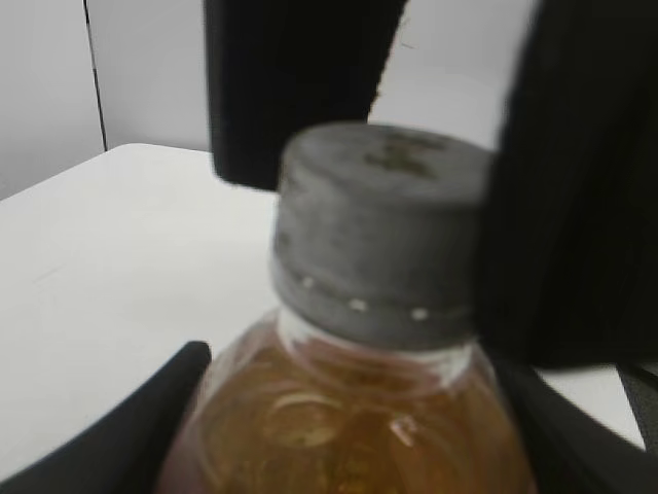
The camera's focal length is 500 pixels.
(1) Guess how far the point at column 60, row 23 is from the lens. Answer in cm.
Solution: 66.3 cm
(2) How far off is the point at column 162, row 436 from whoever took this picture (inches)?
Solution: 3.5 in
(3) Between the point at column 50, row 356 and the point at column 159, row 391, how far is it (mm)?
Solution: 273 mm
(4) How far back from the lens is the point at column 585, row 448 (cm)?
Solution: 7.6 cm
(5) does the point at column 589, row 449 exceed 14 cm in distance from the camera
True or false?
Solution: False
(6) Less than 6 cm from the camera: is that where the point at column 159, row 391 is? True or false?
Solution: False
